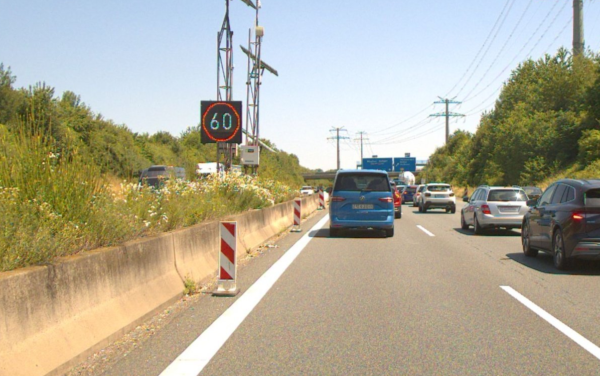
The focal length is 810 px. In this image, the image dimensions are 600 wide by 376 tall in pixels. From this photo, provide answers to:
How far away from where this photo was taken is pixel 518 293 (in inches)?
438

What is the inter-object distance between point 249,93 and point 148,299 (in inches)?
734

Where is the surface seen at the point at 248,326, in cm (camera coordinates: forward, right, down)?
(868, -54, 140)

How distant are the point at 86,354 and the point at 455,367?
3.14 meters

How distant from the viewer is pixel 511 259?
16172 mm

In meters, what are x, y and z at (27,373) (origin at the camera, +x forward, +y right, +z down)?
(6.01, -1.94, 1.26)

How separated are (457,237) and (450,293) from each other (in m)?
11.7

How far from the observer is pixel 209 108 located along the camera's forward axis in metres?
22.5

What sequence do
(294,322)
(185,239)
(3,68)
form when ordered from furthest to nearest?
(3,68) → (185,239) → (294,322)

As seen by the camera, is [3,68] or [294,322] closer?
[294,322]

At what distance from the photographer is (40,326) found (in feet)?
21.3

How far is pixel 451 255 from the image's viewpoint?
55.8 feet

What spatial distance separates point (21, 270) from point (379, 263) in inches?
384

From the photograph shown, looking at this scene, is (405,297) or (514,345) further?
(405,297)

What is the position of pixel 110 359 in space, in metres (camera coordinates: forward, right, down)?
(7.15, -1.62, 1.40)

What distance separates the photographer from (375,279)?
12887 millimetres

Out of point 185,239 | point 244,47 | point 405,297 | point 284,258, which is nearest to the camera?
point 405,297

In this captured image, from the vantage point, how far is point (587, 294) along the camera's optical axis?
1109 cm

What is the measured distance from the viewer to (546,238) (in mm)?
15604

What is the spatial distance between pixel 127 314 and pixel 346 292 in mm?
3710

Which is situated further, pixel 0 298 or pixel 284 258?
pixel 284 258

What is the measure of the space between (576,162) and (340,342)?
64855 mm

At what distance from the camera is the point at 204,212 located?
15.1 m
